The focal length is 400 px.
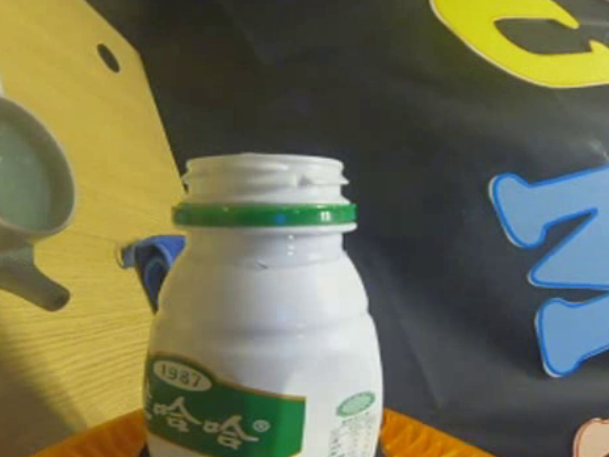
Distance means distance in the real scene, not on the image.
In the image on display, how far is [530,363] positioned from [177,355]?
1.811ft

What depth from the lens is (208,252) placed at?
0.268 feet

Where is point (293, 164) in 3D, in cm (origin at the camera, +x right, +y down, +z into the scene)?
(-0.2, -1.6, 8.5)

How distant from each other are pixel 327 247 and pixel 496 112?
550mm

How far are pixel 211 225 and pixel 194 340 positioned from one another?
27mm

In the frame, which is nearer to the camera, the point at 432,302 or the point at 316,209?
the point at 316,209

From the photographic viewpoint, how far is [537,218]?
487 millimetres

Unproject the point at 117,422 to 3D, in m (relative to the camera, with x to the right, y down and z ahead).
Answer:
(-0.060, 0.072, 0.106)

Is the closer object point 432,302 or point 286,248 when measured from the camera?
point 286,248

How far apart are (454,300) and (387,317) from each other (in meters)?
0.094

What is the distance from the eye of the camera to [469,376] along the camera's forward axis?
1.507 feet

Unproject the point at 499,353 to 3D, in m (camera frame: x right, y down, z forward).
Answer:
(0.275, 0.178, 0.463)

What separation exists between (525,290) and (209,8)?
658mm

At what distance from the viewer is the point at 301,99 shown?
530 millimetres

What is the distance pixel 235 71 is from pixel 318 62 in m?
0.121

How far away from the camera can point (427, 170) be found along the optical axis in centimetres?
50.6

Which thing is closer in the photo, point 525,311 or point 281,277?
point 281,277

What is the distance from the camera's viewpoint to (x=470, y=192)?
0.499m

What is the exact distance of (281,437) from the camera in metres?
0.074

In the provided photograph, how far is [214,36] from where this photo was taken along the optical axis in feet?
1.759

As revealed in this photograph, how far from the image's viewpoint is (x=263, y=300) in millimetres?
78
